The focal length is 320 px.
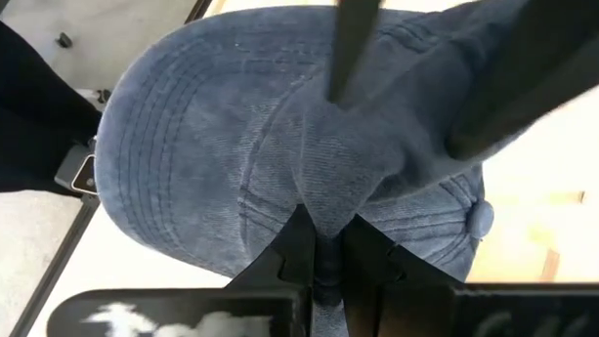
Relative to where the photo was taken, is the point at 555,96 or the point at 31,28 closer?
the point at 555,96

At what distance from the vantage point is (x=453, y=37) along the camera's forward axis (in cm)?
9.2

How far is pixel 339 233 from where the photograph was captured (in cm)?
8.7

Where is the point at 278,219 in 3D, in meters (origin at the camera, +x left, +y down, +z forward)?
(0.008, 0.019, 0.116)

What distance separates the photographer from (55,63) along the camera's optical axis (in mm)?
1496

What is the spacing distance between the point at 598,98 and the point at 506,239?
0.643 ft

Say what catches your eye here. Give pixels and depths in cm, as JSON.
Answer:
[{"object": "top button", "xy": [481, 219], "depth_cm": 12.7}]

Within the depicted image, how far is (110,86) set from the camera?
143.4 centimetres

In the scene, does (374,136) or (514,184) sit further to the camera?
(514,184)

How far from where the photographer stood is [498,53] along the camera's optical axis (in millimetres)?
86

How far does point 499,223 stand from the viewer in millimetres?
336

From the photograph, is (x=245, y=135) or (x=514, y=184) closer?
(x=245, y=135)

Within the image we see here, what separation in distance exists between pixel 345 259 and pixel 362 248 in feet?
0.039

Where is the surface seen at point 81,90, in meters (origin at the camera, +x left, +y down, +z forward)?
(0.981, -0.352, 1.411)

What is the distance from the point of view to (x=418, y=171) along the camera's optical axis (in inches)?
3.82

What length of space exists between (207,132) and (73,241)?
35.9cm

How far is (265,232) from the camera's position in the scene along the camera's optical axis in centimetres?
12.1

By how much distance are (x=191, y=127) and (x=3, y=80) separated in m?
0.744
